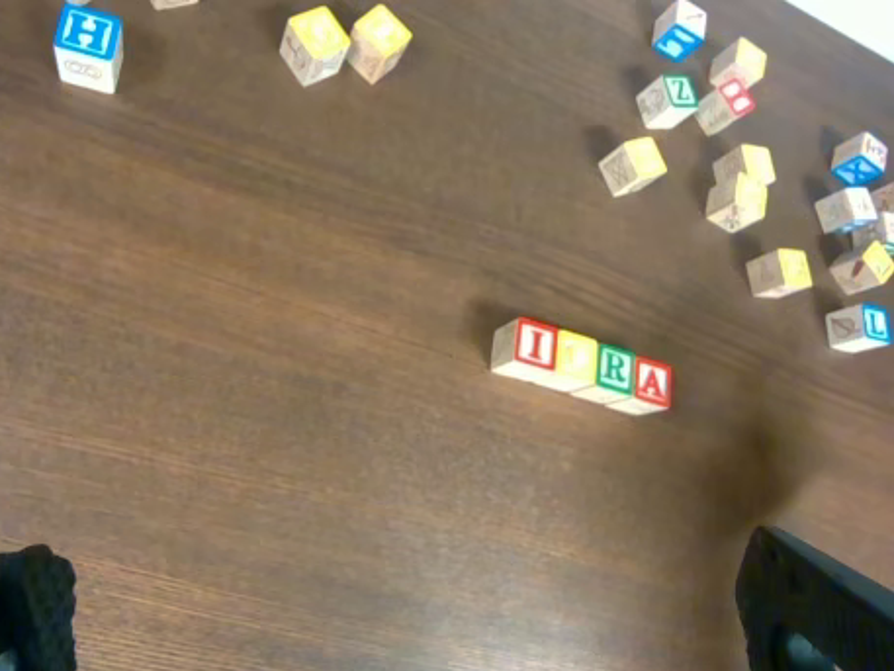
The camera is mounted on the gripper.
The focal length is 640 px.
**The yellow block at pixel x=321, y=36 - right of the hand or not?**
no

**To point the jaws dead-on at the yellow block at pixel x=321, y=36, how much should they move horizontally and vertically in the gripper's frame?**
It's 0.042 metres to the left and 0.076 metres up.

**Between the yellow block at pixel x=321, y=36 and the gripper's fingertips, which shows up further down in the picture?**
The gripper's fingertips are further down in the picture.

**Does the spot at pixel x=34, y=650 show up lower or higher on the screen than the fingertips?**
The spot at pixel x=34, y=650 is lower in the photo.

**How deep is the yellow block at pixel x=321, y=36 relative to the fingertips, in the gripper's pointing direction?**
0.373 metres more.

